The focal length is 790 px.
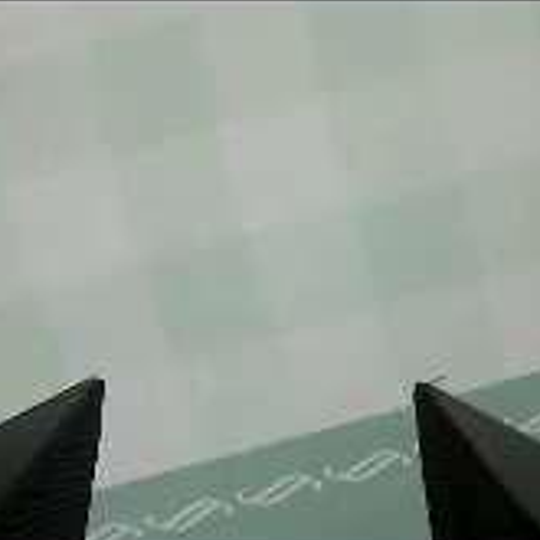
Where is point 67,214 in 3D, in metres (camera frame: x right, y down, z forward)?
(-0.072, -0.020, 0.280)

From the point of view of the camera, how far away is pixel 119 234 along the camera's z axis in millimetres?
281

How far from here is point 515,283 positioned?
28.9cm

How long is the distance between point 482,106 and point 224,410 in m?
0.145

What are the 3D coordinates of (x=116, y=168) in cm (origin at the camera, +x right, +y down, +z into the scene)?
(-5.4, -3.6, 27.9)

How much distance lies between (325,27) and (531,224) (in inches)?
4.04

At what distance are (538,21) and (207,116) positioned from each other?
0.122 m

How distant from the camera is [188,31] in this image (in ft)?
0.902

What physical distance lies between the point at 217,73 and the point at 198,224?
53 millimetres

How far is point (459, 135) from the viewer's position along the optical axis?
0.283m

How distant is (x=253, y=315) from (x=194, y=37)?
0.329 ft

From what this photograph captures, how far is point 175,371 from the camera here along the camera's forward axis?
28.7cm

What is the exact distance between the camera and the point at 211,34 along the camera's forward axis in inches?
10.84

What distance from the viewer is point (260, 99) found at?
278 mm

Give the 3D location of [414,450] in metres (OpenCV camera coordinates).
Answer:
(0.054, 0.068, 0.294)

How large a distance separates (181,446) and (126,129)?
0.117 m

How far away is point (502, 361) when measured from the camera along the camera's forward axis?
29.2 centimetres

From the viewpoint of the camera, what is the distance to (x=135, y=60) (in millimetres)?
275
